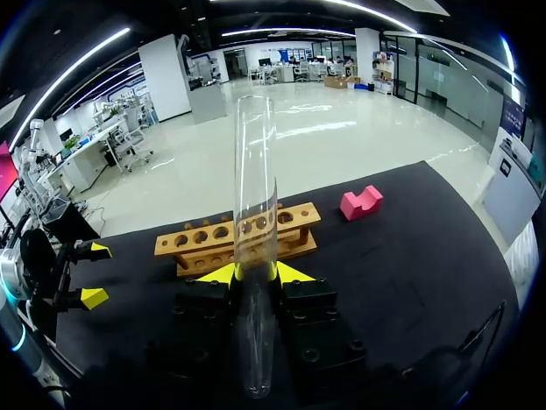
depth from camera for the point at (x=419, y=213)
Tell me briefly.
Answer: It's roughly 0.33 m from the lens.
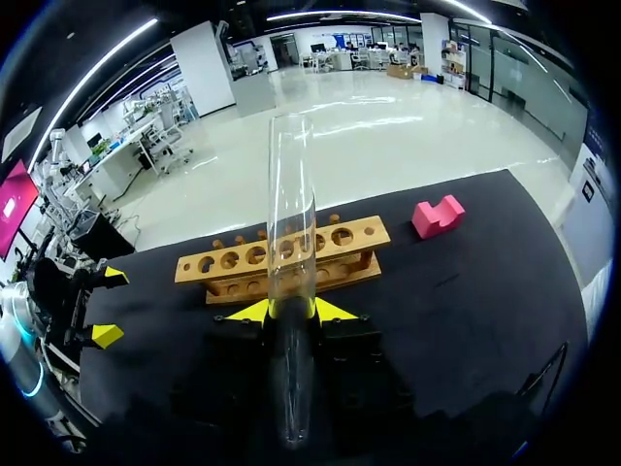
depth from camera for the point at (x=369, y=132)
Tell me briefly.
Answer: It's roughly 2.16 m from the lens.
